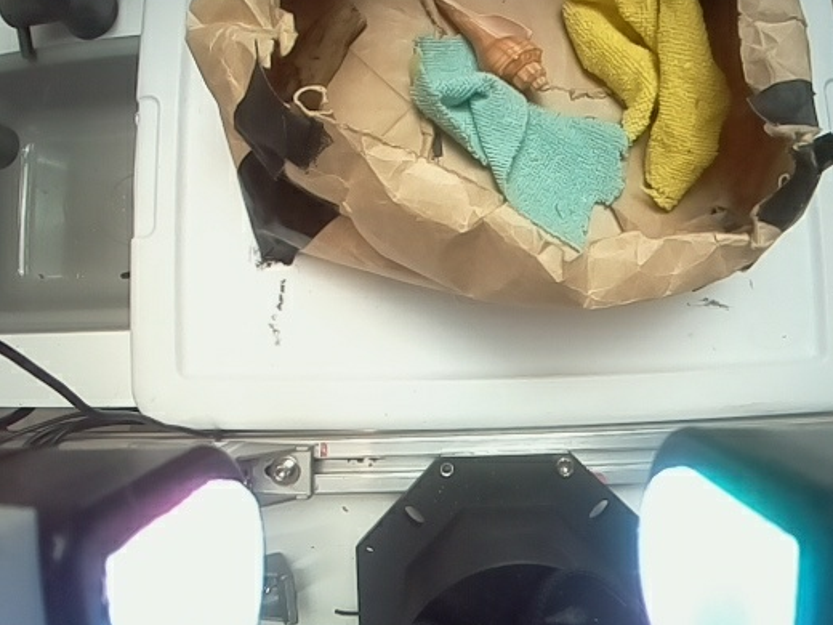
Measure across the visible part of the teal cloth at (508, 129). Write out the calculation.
Physical size ~ 13.5 cm
Edges: (414, 66), (614, 200)
Size in the image = sqrt((614 - 414)**2 + (200 - 66)**2) = 241 px
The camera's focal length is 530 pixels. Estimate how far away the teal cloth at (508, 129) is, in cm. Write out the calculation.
Depth = focal length * physical size / size in the image = 530 * 13.5 / 241 = 29.7 cm
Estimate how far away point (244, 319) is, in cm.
31.5
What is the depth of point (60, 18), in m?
0.320
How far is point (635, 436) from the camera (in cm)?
29.8
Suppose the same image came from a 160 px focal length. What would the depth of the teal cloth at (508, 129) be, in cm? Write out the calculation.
Depth = focal length * physical size / size in the image = 160 * 13.5 / 241 = 9.0 cm
